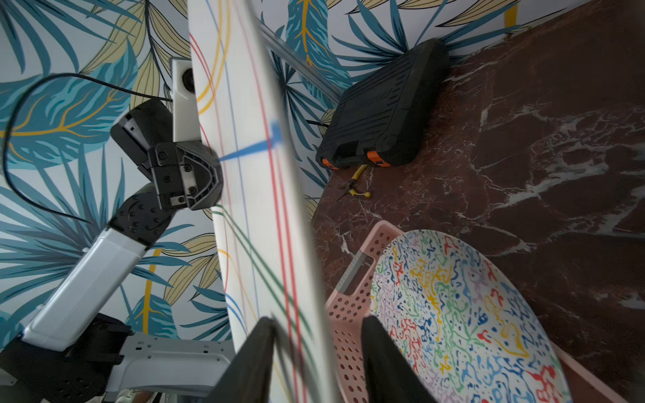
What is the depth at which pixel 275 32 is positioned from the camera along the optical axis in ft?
2.414

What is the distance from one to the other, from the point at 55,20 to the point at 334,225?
81.0 cm

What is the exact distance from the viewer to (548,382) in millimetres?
172

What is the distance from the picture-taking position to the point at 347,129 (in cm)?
65.6

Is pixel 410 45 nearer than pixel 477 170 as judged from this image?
No

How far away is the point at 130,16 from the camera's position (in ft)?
1.930

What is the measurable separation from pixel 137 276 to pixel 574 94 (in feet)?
3.167

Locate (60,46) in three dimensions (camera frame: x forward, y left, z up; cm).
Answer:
(53.0, 60.2, 33.1)

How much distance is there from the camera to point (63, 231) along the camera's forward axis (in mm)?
557

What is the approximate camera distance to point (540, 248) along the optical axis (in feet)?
0.886

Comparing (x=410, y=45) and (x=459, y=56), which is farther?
(x=410, y=45)

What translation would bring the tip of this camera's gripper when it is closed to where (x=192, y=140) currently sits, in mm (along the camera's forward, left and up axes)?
(134, 126, 105)

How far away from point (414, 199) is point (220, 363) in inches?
18.14

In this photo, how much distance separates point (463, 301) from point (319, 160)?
571 mm

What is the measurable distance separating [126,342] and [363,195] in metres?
0.525

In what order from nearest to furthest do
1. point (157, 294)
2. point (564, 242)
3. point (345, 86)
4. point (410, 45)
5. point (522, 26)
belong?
point (564, 242)
point (522, 26)
point (410, 45)
point (157, 294)
point (345, 86)

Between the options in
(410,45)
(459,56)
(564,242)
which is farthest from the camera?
(410,45)

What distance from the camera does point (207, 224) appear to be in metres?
0.702

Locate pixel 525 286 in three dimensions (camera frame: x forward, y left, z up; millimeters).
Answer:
(266, -246, -98)

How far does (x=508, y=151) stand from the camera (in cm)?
34.5

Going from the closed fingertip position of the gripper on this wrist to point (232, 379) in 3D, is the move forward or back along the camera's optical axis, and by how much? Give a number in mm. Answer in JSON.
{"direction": "back", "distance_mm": 32}

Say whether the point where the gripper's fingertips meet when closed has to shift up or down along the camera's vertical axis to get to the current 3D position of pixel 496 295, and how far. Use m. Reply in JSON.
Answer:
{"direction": "down", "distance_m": 0.035}

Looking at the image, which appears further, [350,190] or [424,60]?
[350,190]

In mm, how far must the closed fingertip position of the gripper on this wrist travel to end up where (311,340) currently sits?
38

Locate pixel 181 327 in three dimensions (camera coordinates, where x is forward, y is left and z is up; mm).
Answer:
(689, 411, -367)

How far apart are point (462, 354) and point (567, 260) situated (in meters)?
0.151

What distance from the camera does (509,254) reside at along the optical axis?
11.51 inches
